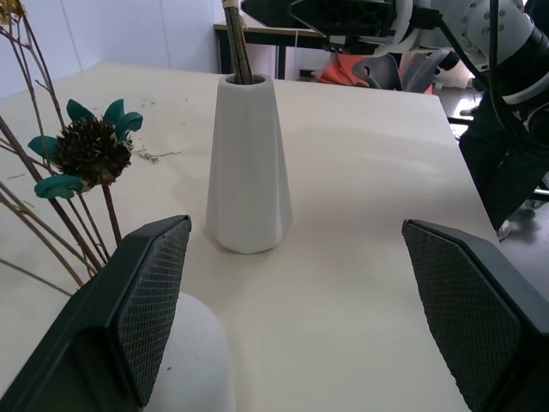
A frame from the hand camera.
- Pixel [416, 50] or pixel [157, 252], which one's closer?
- Going with pixel [157, 252].
- Pixel [501, 282] or pixel [529, 109], which one's closer?
- Going with pixel [501, 282].
- Pixel [467, 240] or pixel [97, 66], which one's closer?
- Going with pixel [467, 240].
- the depth at pixel [129, 354]? A rough figure will do.
- 0.06 m from the camera.
- Give me the direct distance from pixel [157, 252] to pixel [97, 66]. A rough figure will do.
- About 0.97 m, straight-line.
- Work out how far pixel [416, 50] is from pixel [501, 282]. A rough figure will do.
- It comes to 0.30 m.
